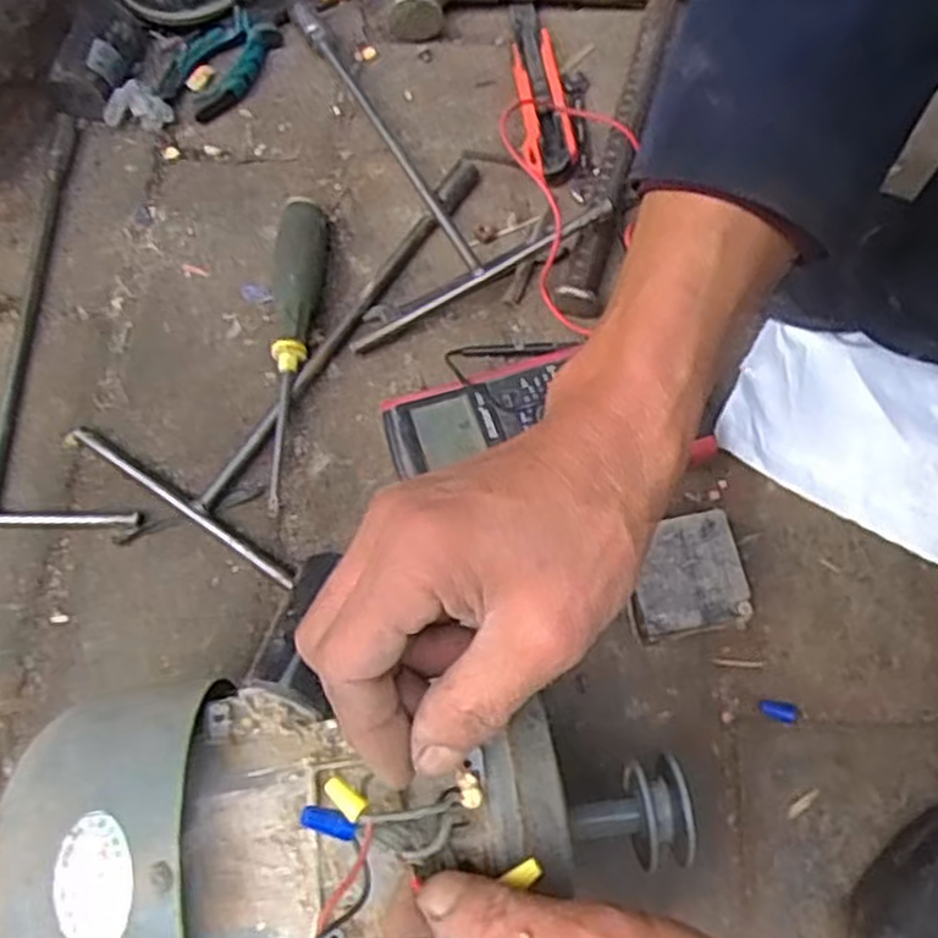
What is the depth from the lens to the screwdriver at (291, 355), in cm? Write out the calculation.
Edges: (307, 198), (275, 516)
Physical size across the line of sight ≈ 19.7 cm
Size in the image = √((307 - 275)² + (516 - 198)²) = 320 px
Focal length ≈ 870 px
Depth = focal length · physical size / size in the image = 870 · 19.7 / 320 = 53.6 cm
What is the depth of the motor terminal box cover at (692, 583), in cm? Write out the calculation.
Edges: (632, 599), (746, 575)
Physical size across the line of sight ≈ 6.5 cm
Size in the image = √((746 - 632)² + (599 - 575)²) = 116 px
Depth = focal length · physical size / size in the image = 870 · 6.5 / 116 = 48.8 cm
